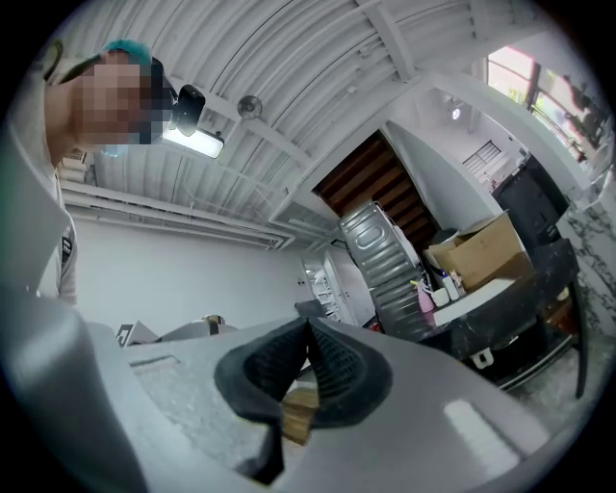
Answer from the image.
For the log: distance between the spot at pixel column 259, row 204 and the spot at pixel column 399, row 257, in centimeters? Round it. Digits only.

210

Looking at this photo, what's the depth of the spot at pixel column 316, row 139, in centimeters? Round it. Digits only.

162

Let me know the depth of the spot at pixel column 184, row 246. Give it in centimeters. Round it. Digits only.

163

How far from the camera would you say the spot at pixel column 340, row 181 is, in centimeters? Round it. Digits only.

210

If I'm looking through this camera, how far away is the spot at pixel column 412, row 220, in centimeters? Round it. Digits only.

230

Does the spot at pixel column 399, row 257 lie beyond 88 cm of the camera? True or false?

true

